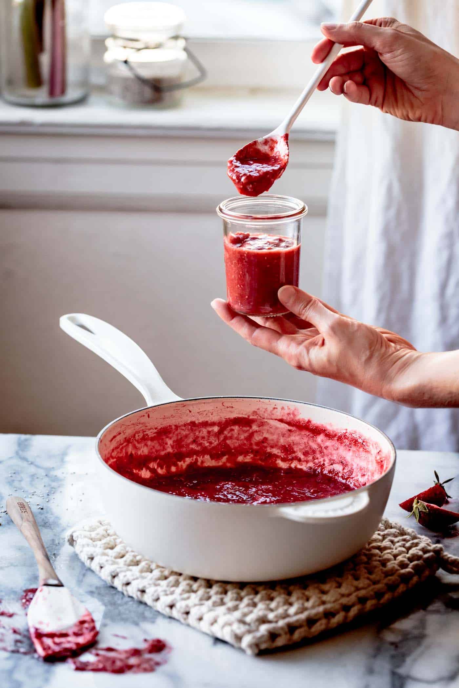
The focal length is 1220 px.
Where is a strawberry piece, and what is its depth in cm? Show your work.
Pixel: (430, 494)
Edge pixels: (402, 507), (453, 479)
Apparent size = sqrt((453 - 402)^2 + (507 - 479)^2) = 58 px
Actual size ≈ 4.6 cm
Distance from the camera = focal length * actual size / apparent size = 1220 * 4.6 / 58 = 96.8 cm
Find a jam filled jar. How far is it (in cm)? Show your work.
Pixel: (261, 250)
Edge pixels: (254, 315), (266, 194)
Apparent size = sqrt((266 - 254)^2 + (315 - 194)^2) = 122 px
Actual size ≈ 9.6 cm
Distance from the camera = focal length * actual size / apparent size = 1220 * 9.6 / 122 = 96.0 cm
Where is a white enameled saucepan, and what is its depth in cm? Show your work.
Pixel: (225, 522)
Edge pixels: (63, 327), (373, 530)
Apparent size = sqrt((373 - 63)^2 + (530 - 327)^2) = 371 px
Actual size ≈ 24.6 cm
Distance from the camera = focal length * actual size / apparent size = 1220 * 24.6 / 371 = 80.9 cm
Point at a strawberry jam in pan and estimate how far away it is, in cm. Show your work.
Pixel: (246, 460)
Edge pixels: (107, 462), (367, 466)
Apparent size = sqrt((367 - 107)^2 + (466 - 462)^2) = 260 px
Actual size ≈ 20.3 cm
Distance from the camera = focal length * actual size / apparent size = 1220 * 20.3 / 260 = 95.3 cm
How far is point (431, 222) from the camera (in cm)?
139.3
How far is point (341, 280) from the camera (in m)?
1.463
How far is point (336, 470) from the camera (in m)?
0.948
